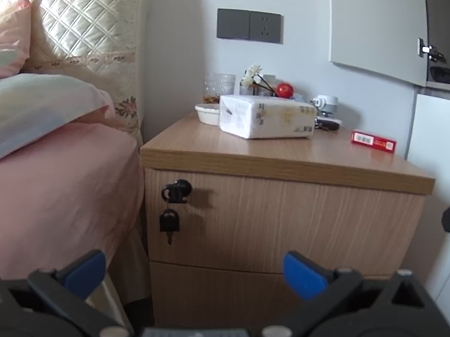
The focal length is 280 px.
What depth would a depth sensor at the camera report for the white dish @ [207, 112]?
Its depth is about 47.9 centimeters.
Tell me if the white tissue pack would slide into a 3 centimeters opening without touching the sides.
No.
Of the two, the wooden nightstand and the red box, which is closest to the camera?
The wooden nightstand, I think.
